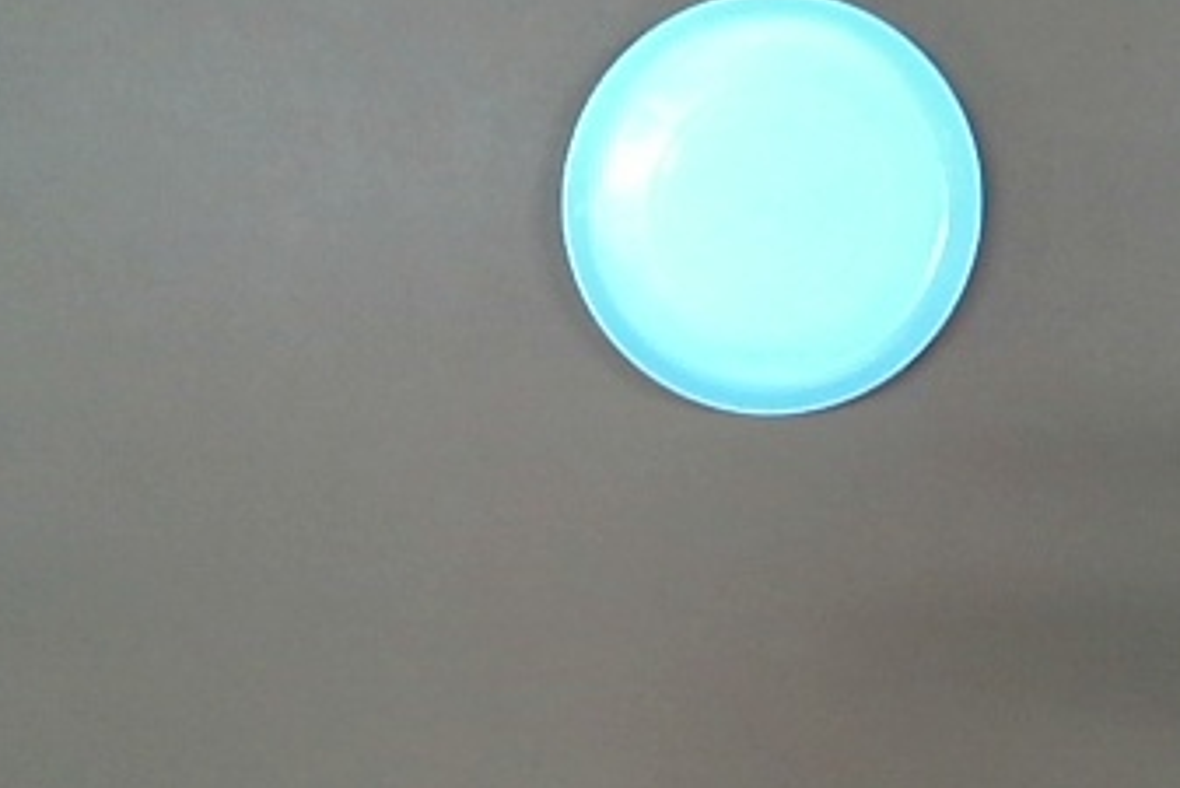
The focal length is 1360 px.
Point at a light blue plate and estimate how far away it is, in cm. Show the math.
Position in the image: (772, 159)
Opposite edges: (565, 203), (978, 203)
Apparent size = 978 − 565 = 413 px
True size ≈ 18.3 cm
Depth = focal length × true size / apparent size = 1360 × 18.3 / 413 = 60.3 cm
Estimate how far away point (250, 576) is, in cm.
65.2
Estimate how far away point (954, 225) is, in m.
0.601
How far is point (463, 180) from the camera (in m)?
0.624
